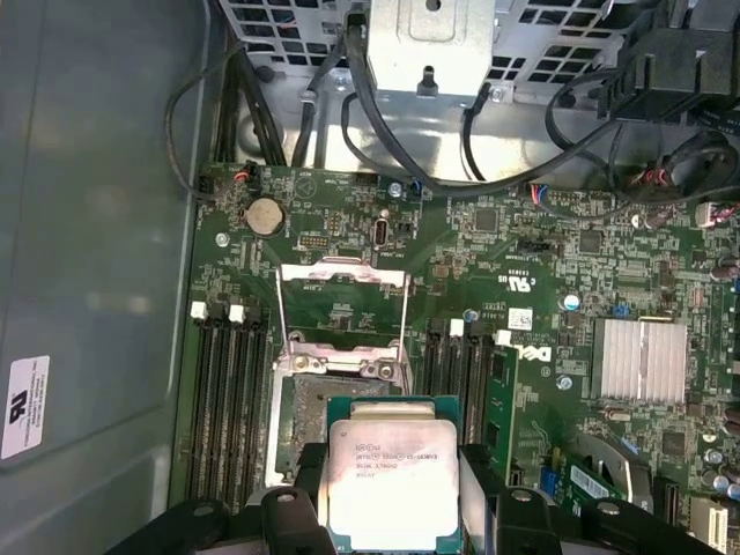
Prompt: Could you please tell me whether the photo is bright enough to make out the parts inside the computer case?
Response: Yes, the lighting is bright enough to make out the parts clearly.

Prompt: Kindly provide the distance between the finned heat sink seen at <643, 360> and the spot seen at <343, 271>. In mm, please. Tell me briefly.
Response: Around 165mm.

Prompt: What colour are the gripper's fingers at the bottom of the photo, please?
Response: Black

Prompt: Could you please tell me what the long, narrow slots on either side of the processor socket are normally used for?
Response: Holding memory (RAM) modules

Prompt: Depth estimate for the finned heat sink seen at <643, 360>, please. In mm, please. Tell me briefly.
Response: 239mm.

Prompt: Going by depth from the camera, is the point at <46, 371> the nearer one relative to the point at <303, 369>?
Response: yes

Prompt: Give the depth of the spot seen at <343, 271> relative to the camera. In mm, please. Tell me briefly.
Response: I'd estimate 251mm.

